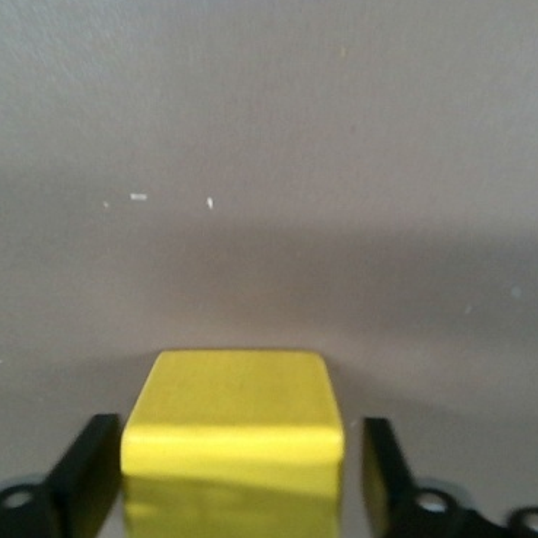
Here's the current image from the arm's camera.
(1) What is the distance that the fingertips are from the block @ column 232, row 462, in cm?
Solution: roughly 4.2cm
